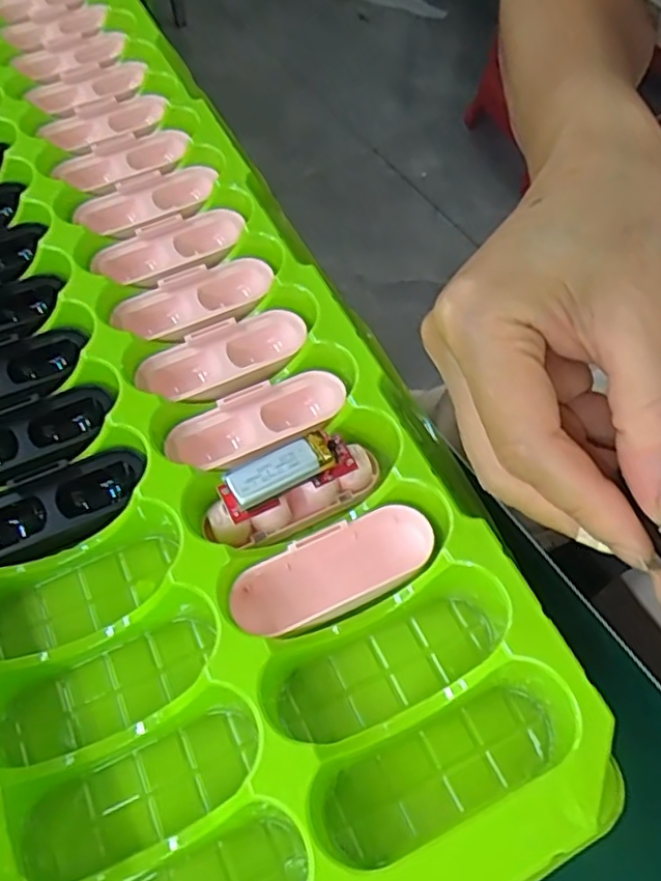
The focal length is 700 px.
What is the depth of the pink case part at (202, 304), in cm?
27.9
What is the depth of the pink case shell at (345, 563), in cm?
21.6
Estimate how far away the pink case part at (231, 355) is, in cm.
26.4
